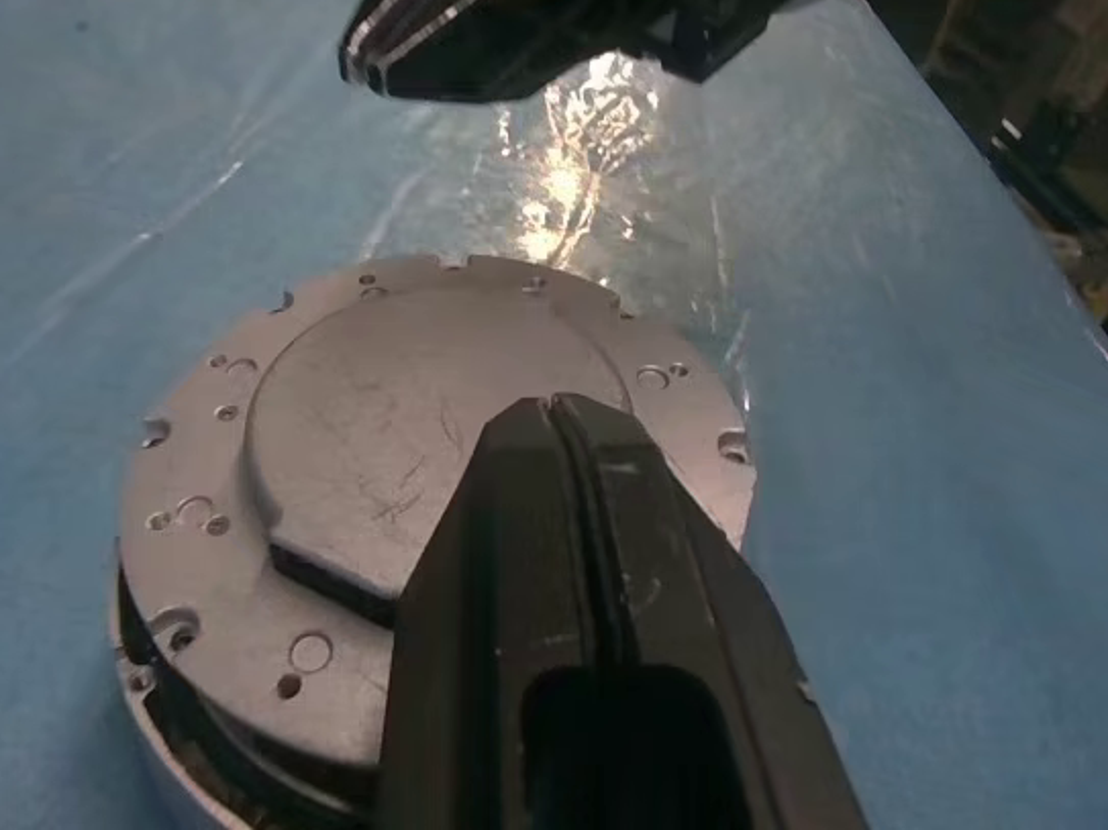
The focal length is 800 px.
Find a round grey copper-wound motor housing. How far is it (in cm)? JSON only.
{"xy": [296, 474], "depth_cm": 10.5}
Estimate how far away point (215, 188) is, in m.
0.246
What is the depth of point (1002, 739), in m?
0.140
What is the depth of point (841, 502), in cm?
17.8
